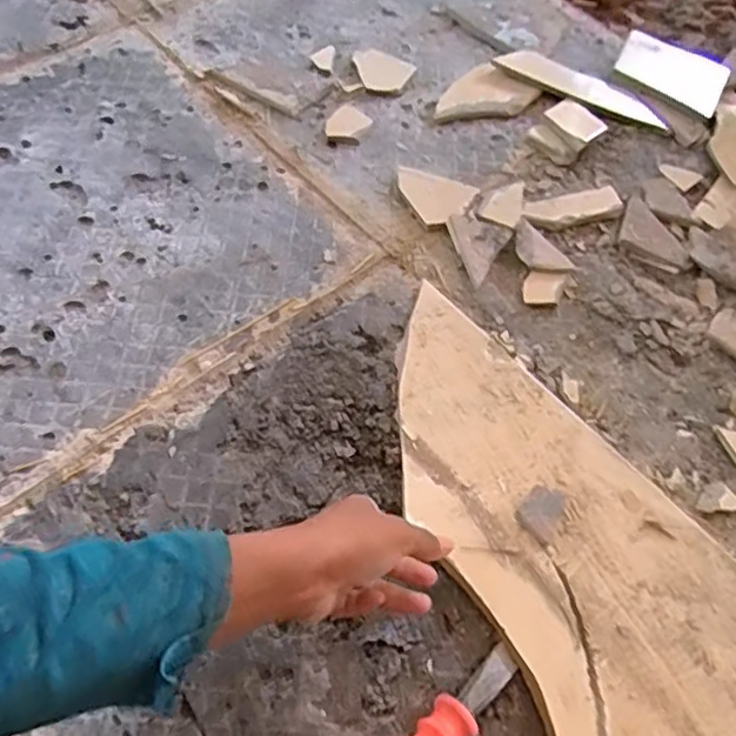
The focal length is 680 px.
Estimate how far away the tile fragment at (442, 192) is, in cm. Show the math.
Edge pixels: (397, 168), (479, 192)
True size ≈ 9.2 cm
Size in pixels = √((479 − 397)² + (192 − 168)²) = 85 px
Distance = focal length × true size / size in pixels = 680 × 9.2 / 85 = 73.6 cm
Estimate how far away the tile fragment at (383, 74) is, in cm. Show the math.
Edge pixels: (351, 57), (410, 79)
True size ≈ 7.7 cm
Size in pixels = √((410 − 351)² + (79 − 57)²) = 63 px
Distance = focal length × true size / size in pixels = 680 × 7.7 / 63 = 83.1 cm
